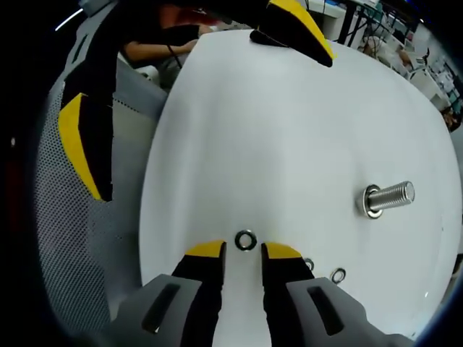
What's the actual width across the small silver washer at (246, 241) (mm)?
19

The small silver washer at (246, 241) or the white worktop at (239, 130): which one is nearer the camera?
small silver washer

